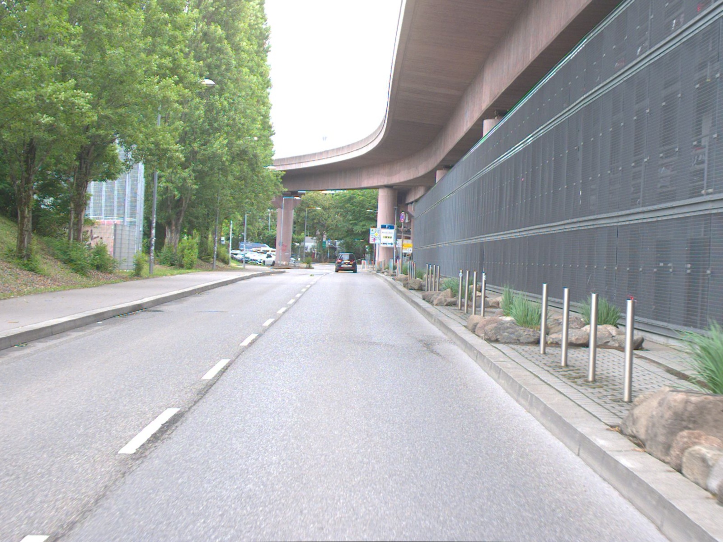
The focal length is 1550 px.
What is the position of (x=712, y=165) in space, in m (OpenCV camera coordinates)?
(4.88, -1.45, 21.48)

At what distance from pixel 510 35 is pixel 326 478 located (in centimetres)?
5350

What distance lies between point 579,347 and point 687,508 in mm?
13414

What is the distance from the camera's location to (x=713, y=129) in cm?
2150

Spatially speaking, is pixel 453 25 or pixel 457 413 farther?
pixel 453 25

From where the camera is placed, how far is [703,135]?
73.4 ft

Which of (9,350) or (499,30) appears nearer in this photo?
(9,350)

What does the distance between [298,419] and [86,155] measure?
131 feet

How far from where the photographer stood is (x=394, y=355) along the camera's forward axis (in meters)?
21.1

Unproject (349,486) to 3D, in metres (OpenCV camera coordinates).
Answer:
(-0.08, 1.38, 9.93)

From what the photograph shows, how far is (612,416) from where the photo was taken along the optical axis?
41.5 ft

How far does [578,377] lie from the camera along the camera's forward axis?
1637 centimetres

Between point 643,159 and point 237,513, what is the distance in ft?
64.4

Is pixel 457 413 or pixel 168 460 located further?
pixel 457 413

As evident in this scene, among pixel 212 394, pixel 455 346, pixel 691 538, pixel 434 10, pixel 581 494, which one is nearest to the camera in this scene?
pixel 691 538

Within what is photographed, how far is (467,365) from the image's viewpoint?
19.9 metres

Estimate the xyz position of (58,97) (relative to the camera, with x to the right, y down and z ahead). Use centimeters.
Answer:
(-774, -440, 3958)

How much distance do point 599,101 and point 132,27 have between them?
65.0 feet

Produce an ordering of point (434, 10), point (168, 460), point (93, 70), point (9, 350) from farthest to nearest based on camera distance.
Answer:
1. point (434, 10)
2. point (93, 70)
3. point (9, 350)
4. point (168, 460)

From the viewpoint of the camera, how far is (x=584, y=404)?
13.6 m

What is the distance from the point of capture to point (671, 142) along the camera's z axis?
2471 centimetres

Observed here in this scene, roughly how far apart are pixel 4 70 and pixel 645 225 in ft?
60.6

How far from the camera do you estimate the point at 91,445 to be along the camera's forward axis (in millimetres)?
11749
